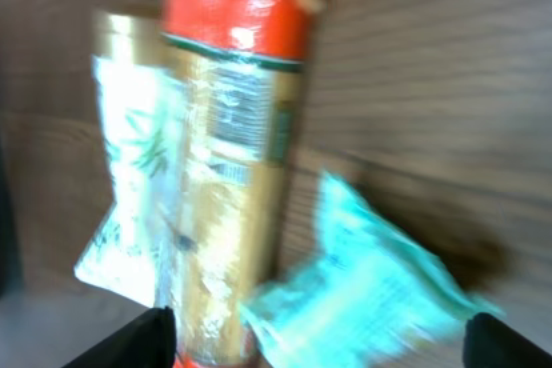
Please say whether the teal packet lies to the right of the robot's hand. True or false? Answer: true
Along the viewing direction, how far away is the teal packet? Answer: 177 mm
